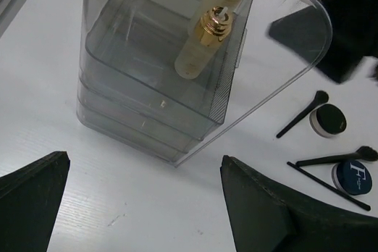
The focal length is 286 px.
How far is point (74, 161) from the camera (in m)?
0.409
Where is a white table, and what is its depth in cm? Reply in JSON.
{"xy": [10, 97], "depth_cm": 41.9}
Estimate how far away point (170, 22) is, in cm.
43.8
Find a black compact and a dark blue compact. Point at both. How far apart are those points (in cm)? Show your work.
Black compact: pixel (328, 121), depth ≈ 54.1 cm
Dark blue compact: pixel (351, 177), depth ≈ 50.3 cm
Difference in the image plane ≈ 10.3 cm
Depth difference = 54.1 - 50.3 = 3.8 cm
Straight-line distance = sqrt(difference in the image plane^2 + depth difference^2) = sqrt(10.3^2 + 3.8^2) = 11.0 cm
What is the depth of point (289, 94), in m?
0.573
